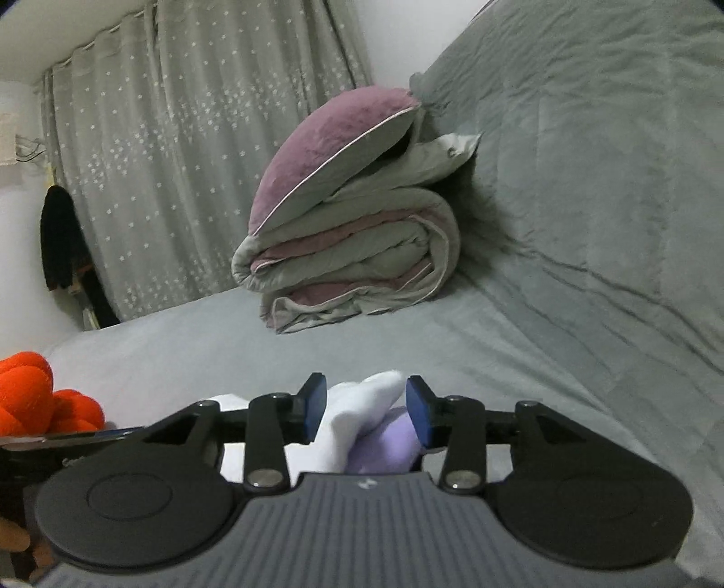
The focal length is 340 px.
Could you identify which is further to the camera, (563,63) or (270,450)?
(563,63)

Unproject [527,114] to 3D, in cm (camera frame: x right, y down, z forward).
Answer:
(28.4, -32.7, 47.8)

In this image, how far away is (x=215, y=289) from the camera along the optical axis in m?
2.018

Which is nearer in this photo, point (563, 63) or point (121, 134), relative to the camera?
point (563, 63)

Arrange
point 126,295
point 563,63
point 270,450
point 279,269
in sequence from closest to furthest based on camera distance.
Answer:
point 270,450, point 563,63, point 279,269, point 126,295

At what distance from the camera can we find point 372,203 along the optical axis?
67.9 cm

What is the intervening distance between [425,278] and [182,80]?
6.669ft

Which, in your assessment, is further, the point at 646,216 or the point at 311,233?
the point at 311,233

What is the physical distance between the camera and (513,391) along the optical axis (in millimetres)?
382

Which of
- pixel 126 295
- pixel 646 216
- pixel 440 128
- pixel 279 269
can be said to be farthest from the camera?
pixel 126 295

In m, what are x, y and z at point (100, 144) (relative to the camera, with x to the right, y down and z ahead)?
(-1.812, -1.061, 1.567)

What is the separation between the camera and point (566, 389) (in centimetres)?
34.5

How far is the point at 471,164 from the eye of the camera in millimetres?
706

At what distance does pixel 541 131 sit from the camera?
44.8 centimetres

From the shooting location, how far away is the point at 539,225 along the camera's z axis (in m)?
0.500

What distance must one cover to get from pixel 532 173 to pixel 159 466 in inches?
23.68

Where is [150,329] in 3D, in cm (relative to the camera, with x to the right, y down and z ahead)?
(-78.2, 10.9, 104.2)

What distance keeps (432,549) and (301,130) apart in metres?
0.698

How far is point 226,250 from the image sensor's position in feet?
6.486

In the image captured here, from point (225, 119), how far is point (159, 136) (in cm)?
46.5

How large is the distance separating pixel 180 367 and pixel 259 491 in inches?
31.12

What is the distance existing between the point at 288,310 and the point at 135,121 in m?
1.961

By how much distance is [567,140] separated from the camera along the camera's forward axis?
1.277 ft
